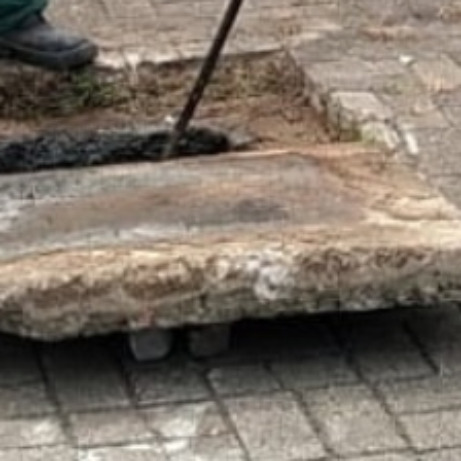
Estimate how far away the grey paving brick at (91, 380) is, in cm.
403.9
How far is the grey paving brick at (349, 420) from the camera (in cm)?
387.5
